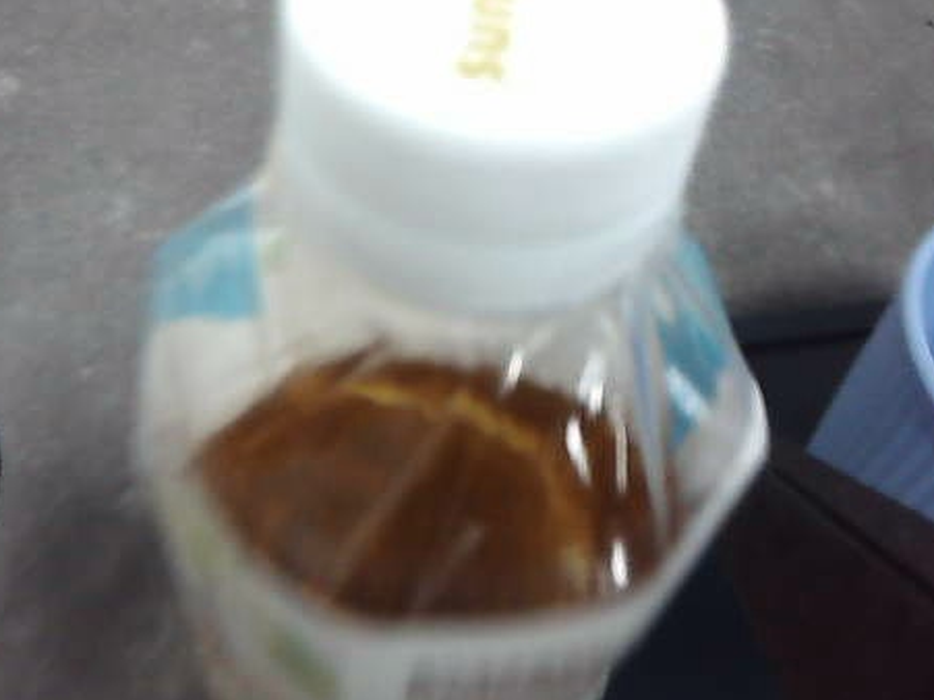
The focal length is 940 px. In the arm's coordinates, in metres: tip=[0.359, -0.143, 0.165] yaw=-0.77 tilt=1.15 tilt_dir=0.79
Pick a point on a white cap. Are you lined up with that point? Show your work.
White cap: at (502, 25)
Where the gripper would land, going straight down: (358, 438)
Error right in the image ≈ 0.020 m
Error up in the image ≈ 0.045 m
Image right, in the arm's axes = (cos(yaw), sin(yaw)) = (cos(-0.77), sin(-0.77)) = (0.718, -0.696)
Image up, in the arm's axes = (-sin(yaw), cos(yaw)) = (0.696, 0.718)
Move = error right × image right + error up × image up = 0.020 × (0.718, -0.696) + 0.045 × (0.696, 0.718) = (0.046, 0.018) m
Target = tip + move = (0.359, -0.143) + (0.046, 0.018) = (0.405, -0.125) m
Distance to move = √(0.046² + 0.018²) = 0.049 m
Lined up (within 0.02 m)? 0.049 ≥ 0.02, so no
